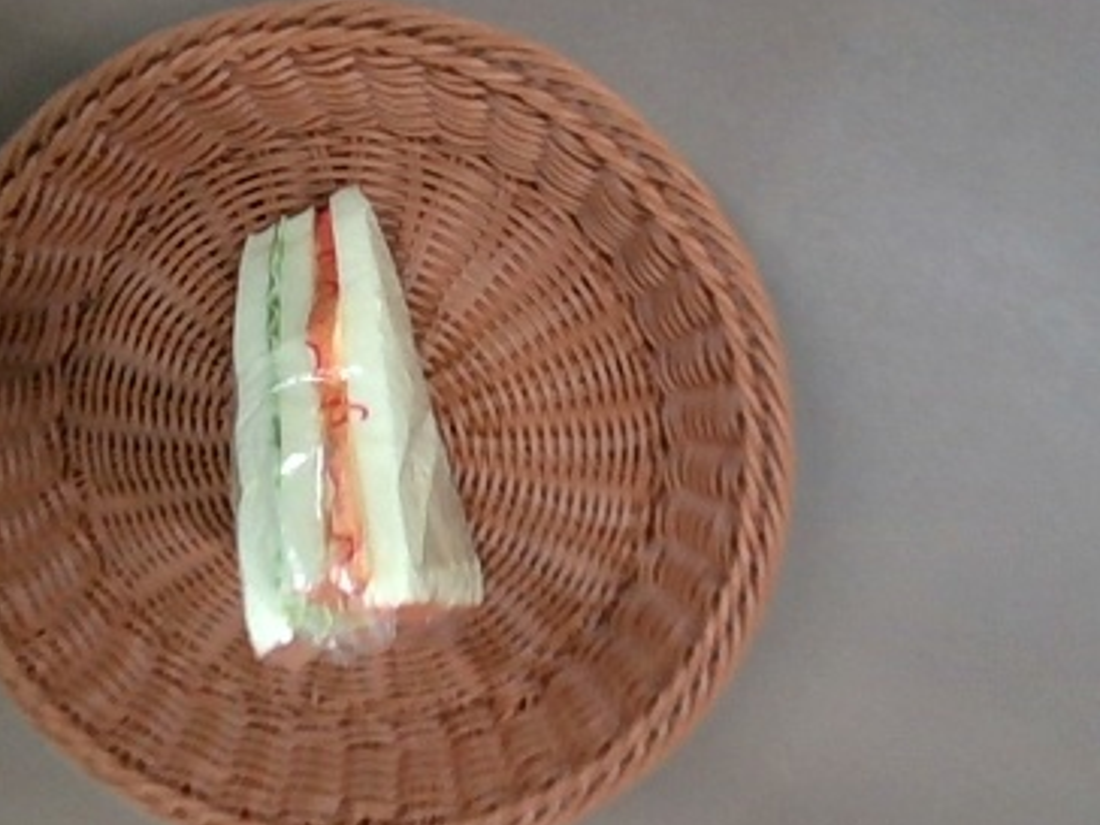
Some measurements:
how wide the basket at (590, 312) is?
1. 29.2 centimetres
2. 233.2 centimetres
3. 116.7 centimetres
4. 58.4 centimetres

1.

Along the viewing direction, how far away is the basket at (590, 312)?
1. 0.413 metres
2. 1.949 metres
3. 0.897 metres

1.

